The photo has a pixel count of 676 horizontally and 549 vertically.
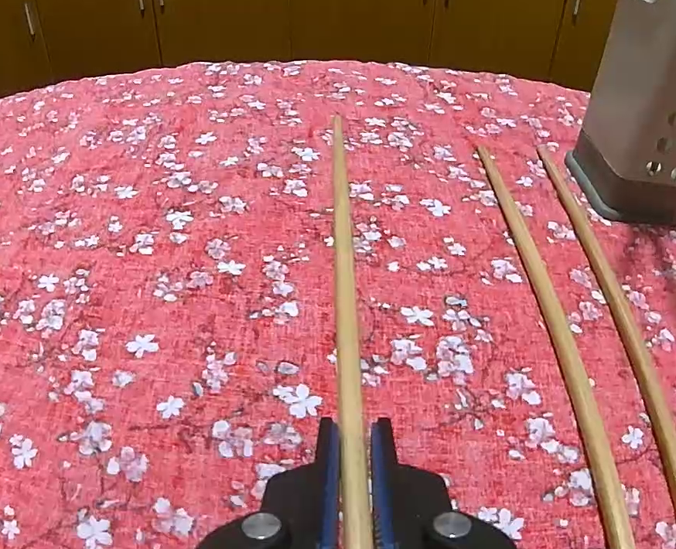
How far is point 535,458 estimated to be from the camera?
0.12 m

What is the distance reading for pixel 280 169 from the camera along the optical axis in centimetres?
21.7

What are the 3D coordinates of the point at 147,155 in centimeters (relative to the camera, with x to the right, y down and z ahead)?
(-9.9, -6.3, 22.9)

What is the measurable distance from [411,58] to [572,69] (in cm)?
50.0

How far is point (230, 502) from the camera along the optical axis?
0.11 meters

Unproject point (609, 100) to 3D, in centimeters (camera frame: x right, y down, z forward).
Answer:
(12.6, -8.5, 18.7)

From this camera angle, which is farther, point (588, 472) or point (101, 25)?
point (101, 25)

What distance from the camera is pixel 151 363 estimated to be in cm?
14.2

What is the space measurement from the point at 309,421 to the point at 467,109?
21.3cm

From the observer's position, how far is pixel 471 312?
0.521 feet

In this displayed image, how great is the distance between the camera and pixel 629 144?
17.7 cm

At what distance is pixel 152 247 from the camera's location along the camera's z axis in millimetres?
180

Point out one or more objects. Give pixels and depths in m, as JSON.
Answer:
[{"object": "red flowered tablecloth", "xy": [84, 277], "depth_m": 0.168}, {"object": "long wooden chopstick", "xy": [343, 277], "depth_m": 0.156}]

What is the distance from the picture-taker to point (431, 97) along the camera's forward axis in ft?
0.90

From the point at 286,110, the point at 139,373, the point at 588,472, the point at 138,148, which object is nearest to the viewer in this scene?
the point at 588,472

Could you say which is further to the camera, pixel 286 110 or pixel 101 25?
pixel 101 25

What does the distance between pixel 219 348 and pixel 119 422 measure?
0.04 metres

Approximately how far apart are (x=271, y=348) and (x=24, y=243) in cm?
13.4
